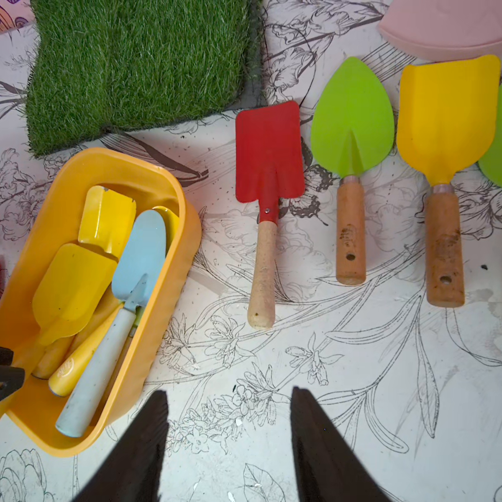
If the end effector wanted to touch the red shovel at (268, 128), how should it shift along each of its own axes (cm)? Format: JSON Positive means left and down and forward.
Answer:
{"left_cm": -3.6, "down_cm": -6.0, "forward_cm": 23.7}
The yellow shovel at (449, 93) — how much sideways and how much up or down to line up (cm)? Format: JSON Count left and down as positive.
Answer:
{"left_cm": -17.8, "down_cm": -8.9}
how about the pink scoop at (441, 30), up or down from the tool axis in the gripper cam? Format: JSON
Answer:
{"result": "up"}
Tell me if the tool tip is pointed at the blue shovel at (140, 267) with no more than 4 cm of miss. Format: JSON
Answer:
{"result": false}
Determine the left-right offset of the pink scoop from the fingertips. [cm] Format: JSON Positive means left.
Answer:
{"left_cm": -19.1}
